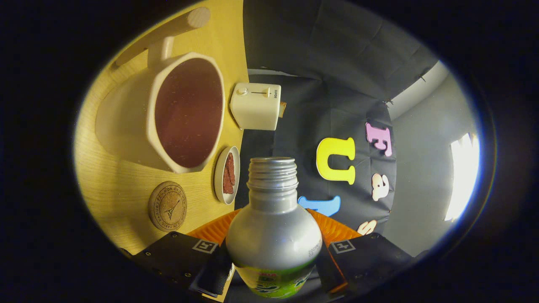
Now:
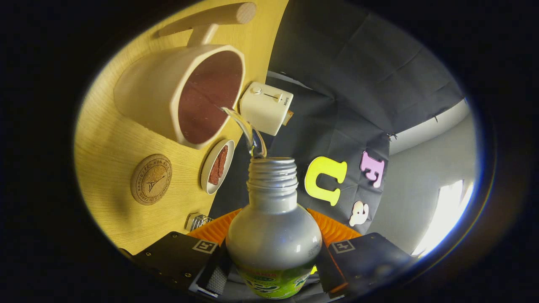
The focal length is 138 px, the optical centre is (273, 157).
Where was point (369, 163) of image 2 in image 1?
[374, 133]
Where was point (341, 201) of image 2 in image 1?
[358, 177]
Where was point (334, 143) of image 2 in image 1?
[335, 121]
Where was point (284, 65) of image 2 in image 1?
[262, 60]
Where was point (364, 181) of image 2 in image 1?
[375, 152]
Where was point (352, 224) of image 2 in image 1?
[375, 198]
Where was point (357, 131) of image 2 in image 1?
[353, 105]
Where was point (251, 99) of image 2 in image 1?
[240, 101]
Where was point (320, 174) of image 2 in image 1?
[330, 155]
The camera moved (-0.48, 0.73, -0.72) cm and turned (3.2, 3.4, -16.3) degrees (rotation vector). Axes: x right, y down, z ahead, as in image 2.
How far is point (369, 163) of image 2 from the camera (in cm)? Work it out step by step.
In image 1: (374, 133)
Lens distortion: too large to triangulate
Depth ≈ 95.1 cm
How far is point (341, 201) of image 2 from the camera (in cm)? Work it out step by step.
In image 1: (358, 177)
Lens distortion: too large to triangulate
Depth ≈ 82.3 cm
